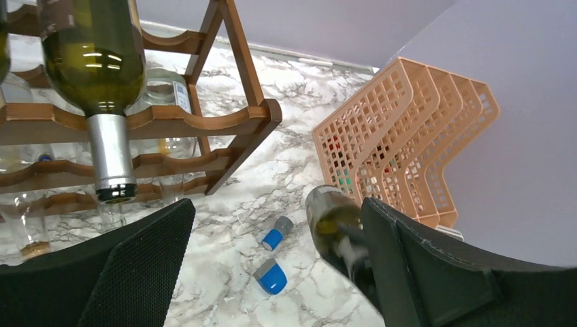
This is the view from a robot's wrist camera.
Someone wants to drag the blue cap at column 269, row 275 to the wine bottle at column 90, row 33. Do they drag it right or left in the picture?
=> left
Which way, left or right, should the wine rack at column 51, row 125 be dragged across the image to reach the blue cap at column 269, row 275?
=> right
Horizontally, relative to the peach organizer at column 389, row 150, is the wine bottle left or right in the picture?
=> left
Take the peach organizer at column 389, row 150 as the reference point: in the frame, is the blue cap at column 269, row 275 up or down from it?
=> down
